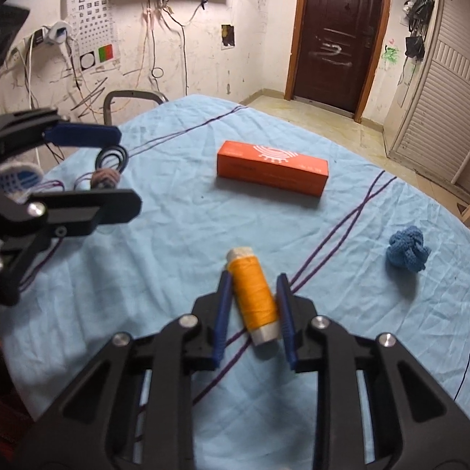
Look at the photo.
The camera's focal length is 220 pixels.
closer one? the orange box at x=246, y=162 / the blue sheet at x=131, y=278 The blue sheet.
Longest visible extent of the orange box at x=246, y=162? Around 89 mm.
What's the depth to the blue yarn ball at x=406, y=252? Around 126 mm.
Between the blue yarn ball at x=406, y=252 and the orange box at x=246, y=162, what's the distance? Around 137 mm.
